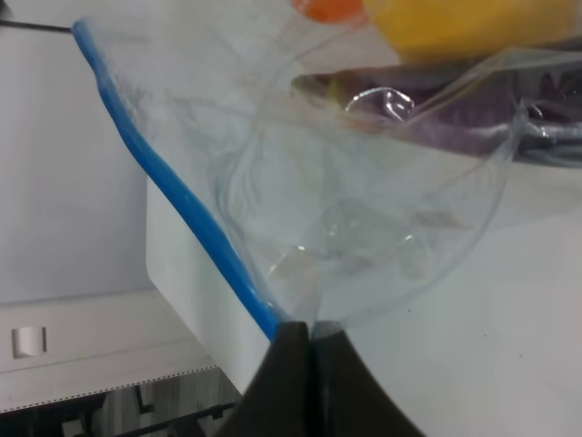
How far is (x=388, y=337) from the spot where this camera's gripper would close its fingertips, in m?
0.222

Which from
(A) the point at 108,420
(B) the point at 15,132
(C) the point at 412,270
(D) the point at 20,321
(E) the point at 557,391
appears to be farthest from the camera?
(A) the point at 108,420

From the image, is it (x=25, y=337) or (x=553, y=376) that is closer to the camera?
(x=553, y=376)

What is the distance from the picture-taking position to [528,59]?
0.807 feet

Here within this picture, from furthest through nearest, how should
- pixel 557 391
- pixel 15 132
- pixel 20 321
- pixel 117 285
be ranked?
pixel 20 321 → pixel 117 285 → pixel 15 132 → pixel 557 391

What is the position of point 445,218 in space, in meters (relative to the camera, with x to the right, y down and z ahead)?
(0.082, -0.002, 0.290)

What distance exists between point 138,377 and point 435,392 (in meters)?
1.435

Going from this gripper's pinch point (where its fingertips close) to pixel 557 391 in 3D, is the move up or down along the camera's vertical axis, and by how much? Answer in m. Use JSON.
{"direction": "down", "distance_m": 0.043}

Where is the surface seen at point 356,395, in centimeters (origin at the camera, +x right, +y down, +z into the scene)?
(1.1, 2.7, 8.7)

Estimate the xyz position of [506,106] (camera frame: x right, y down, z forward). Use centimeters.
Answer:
(10.0, -5.3, 25.4)

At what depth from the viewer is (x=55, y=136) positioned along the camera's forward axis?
750 millimetres

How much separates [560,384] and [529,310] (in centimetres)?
3.3

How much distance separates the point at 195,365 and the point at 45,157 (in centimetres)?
106.8

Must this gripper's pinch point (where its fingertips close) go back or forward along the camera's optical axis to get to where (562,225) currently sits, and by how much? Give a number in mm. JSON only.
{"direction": "forward", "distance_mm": 117}

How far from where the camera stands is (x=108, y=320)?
143.5 cm

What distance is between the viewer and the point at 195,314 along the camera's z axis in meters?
0.589

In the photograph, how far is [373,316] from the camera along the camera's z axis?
34.0 centimetres

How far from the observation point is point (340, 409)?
8.3 centimetres

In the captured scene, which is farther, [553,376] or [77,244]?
[77,244]

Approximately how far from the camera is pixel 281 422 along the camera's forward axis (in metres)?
0.080

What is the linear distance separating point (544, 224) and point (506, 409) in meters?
0.091

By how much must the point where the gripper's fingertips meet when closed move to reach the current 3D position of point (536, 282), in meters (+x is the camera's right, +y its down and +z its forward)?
(0.106, -0.003, 0.129)

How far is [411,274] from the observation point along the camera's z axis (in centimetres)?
31.2

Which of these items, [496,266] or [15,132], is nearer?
[496,266]

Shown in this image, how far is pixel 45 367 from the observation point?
1415mm

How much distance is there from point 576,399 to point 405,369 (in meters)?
0.103

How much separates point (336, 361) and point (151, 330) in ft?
4.946
